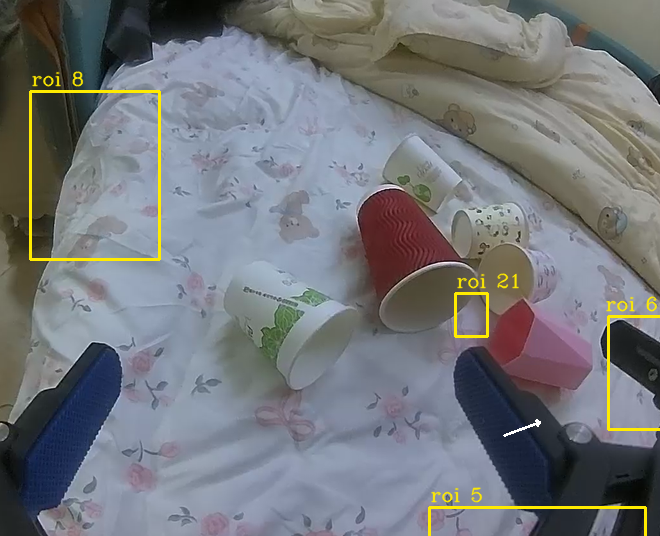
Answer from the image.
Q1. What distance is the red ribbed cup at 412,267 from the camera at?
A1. Around 30.1 cm.

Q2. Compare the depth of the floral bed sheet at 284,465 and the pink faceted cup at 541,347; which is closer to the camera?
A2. The floral bed sheet sits closer.

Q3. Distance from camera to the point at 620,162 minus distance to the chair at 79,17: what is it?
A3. by 21.5 cm

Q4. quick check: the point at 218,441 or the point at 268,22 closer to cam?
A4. It looks like the point at 218,441 is nearer.

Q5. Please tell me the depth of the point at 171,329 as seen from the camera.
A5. The camera is 28.1 cm from the point at 171,329.

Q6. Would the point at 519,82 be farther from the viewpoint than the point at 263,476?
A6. yep

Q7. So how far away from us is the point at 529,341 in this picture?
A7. It's about 29.3 cm away.

